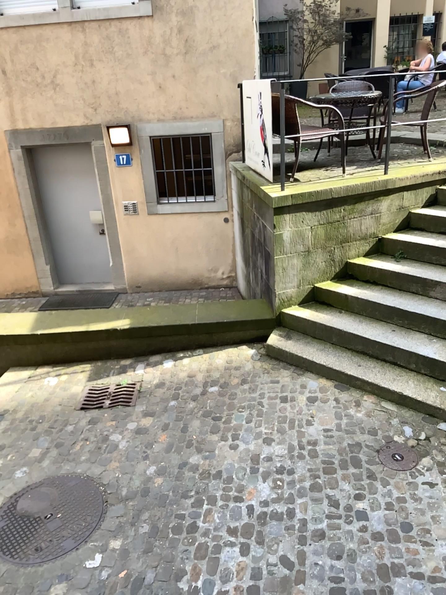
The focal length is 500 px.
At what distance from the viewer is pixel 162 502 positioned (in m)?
3.18

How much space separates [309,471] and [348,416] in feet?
2.17

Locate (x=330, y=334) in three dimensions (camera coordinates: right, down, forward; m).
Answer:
(0.98, 0.40, 4.51)

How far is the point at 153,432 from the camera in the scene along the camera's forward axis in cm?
386

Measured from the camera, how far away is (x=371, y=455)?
3.35 meters

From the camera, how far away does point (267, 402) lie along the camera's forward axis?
4.06m

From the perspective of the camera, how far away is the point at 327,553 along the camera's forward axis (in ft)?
8.91

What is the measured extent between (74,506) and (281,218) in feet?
9.47

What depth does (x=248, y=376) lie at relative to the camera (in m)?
4.43

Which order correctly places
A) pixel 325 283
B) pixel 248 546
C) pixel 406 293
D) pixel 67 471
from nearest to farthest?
1. pixel 248 546
2. pixel 67 471
3. pixel 406 293
4. pixel 325 283

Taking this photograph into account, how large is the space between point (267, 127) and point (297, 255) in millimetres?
1282

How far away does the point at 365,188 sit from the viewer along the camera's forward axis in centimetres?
471

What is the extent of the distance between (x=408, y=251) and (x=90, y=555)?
12.3ft

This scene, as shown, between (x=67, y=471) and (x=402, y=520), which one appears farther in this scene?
(x=67, y=471)

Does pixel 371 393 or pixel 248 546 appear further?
pixel 371 393

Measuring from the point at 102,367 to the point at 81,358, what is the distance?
26cm

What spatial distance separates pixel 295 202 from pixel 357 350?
57.0 inches

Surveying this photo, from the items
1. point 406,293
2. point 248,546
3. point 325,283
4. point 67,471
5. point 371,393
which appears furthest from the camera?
point 325,283

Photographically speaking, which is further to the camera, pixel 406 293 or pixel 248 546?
pixel 406 293

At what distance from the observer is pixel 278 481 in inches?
127

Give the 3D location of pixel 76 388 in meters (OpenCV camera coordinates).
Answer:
(-1.32, 0.88, 4.52)

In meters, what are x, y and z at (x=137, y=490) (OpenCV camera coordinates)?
(-0.56, 1.32, 3.30)

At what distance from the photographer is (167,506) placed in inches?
124
